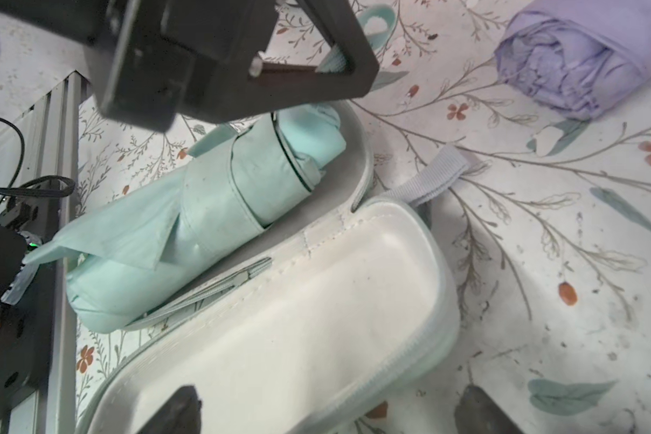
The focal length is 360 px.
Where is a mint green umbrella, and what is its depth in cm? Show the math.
Pixel: (174, 234)
Opposite edges: (67, 295), (339, 118)
Span in the image = sqrt((339 - 67)^2 + (295 - 118)^2) = 325 px
Real span: about 16.1 cm
Depth = focal length * real span / span in the image = 360 * 16.1 / 325 = 17.8 cm
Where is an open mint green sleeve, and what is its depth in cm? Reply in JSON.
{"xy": [297, 329], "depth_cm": 16.5}
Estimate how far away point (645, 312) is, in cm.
12.5
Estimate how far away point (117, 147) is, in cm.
33.8
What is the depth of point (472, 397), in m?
0.09
